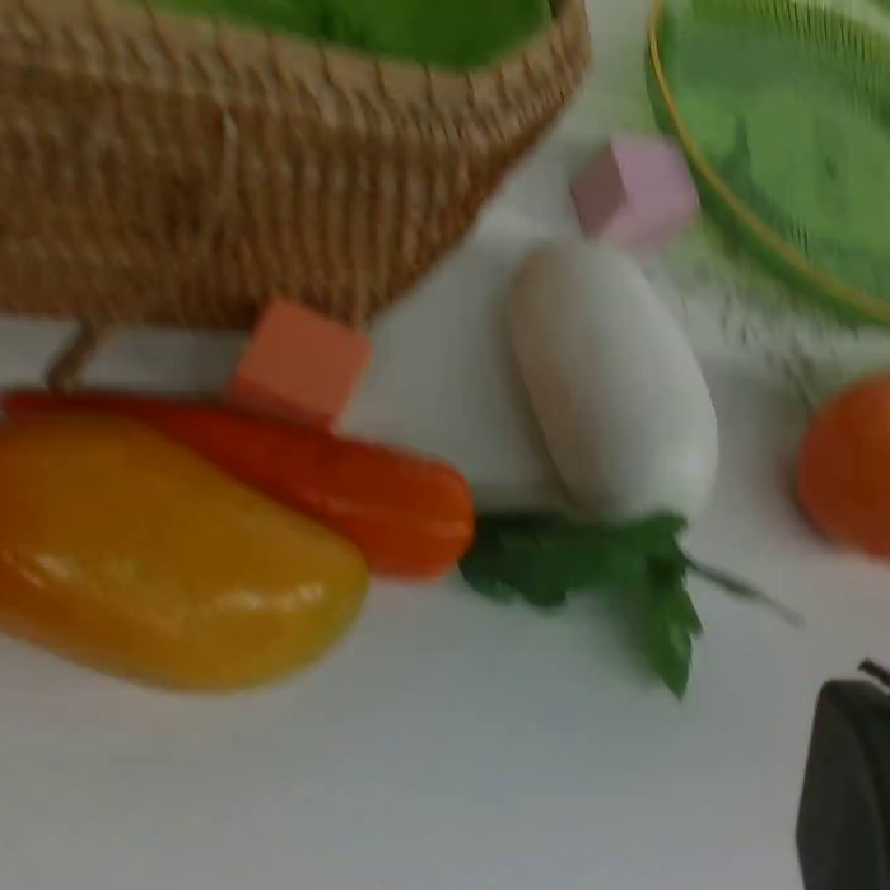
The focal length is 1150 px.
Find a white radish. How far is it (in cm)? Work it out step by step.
Pixel: (614, 380)
Endpoints: (534, 411), (693, 353)
Span in the image = sqrt((693 - 534)**2 + (411 - 353)**2) = 169 px
Physical span ~ 6.2 cm
Distance = focal length * physical span / span in the image = 1150 * 6.2 / 169 = 42.2 cm
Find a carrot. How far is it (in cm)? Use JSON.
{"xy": [376, 492], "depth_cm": 34.0}
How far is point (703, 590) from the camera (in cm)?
43.7
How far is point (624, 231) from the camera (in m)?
0.475
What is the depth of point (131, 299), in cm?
35.0
